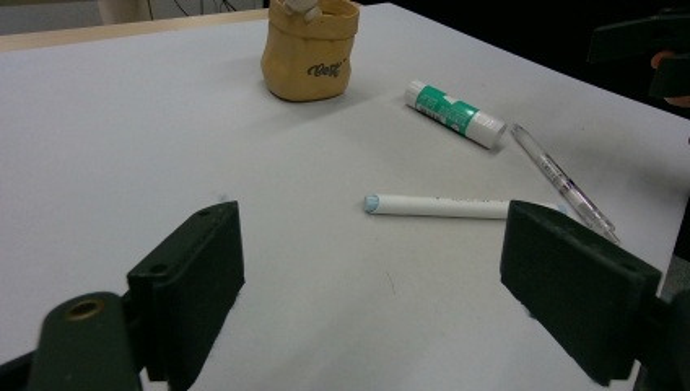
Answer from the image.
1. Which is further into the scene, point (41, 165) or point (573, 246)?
point (41, 165)
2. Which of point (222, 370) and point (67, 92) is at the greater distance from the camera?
point (67, 92)
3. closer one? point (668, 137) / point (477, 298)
point (477, 298)
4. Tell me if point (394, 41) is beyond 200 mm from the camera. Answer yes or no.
yes
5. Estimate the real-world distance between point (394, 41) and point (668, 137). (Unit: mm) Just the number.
344
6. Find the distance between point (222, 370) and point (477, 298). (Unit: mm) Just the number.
136
